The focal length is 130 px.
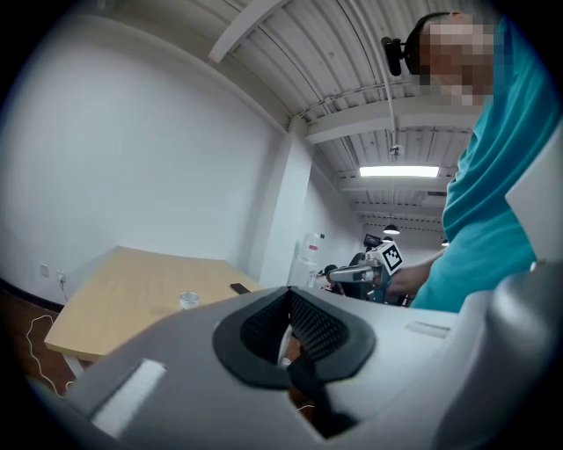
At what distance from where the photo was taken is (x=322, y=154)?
99.50 inches

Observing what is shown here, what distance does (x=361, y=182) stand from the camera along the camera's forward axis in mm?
2903

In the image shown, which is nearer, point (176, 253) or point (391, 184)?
point (176, 253)

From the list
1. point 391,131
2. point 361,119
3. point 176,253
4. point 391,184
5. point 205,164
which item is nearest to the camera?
point 176,253

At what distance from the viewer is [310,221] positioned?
2.577 m

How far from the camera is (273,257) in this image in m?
1.537

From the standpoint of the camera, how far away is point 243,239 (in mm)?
1489

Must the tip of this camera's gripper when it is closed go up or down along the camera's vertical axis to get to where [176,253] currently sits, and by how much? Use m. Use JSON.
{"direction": "down", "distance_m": 0.212}

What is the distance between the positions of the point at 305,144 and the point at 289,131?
30.8 centimetres

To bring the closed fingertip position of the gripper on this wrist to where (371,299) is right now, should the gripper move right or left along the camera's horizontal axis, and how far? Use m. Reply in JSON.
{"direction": "right", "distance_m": 0.204}

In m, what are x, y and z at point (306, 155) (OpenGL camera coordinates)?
(0.347, 1.037, -1.852)

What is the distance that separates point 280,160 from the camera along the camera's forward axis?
5.447ft

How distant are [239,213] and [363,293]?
4.491 feet

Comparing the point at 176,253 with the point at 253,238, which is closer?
the point at 176,253

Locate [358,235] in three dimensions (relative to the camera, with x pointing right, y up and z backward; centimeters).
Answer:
(343.2, -55.9, -560.2)

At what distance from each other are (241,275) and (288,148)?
161.4cm

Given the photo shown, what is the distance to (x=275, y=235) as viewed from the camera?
5.051 feet

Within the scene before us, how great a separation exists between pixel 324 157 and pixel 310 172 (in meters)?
0.574

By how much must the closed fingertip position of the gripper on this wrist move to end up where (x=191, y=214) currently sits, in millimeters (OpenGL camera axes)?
(-842, 143, -952)

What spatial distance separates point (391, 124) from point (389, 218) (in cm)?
458.4

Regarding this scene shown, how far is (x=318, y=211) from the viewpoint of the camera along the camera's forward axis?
9.102ft

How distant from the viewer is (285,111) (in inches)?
64.90

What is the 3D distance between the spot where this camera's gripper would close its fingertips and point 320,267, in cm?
330.9

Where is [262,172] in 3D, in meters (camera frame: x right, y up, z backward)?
(-0.263, 0.646, -1.598)

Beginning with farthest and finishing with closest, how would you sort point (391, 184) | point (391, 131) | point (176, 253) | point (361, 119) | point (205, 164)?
1. point (391, 184)
2. point (391, 131)
3. point (361, 119)
4. point (205, 164)
5. point (176, 253)

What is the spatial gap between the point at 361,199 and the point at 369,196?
387mm
